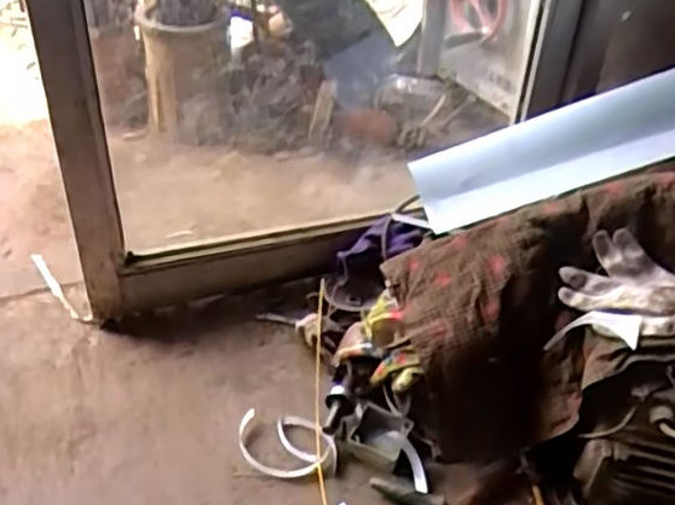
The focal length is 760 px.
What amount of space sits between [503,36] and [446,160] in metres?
0.45

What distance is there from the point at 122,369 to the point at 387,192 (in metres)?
0.67

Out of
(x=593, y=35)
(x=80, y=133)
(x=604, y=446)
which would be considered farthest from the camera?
(x=593, y=35)

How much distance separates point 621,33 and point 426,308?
57.4 centimetres

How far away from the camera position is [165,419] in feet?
3.56

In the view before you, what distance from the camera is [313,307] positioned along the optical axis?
123.0cm

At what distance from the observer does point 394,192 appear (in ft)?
5.14

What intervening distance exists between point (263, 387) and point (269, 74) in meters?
0.45

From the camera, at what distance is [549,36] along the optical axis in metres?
1.16

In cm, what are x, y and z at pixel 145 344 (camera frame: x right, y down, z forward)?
(-29.3, 14.2, 118.9)

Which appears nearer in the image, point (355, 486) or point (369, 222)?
point (355, 486)

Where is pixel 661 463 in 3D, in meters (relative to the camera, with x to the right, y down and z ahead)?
(0.389, 0.254, 0.888)

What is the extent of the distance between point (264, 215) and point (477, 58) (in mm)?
530

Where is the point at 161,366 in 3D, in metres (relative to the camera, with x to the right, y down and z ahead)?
(-0.262, 0.171, 1.155)

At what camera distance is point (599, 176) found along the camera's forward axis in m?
1.03

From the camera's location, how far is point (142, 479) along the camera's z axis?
3.333 ft

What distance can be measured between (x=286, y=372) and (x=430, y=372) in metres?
0.29

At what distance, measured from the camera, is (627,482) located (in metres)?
0.91

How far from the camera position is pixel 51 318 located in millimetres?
1224

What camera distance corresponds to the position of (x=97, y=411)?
1.09 m

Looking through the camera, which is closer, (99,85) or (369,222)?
(99,85)

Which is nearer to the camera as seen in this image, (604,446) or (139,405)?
(604,446)

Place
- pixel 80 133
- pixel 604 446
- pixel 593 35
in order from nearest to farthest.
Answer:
pixel 604 446, pixel 80 133, pixel 593 35
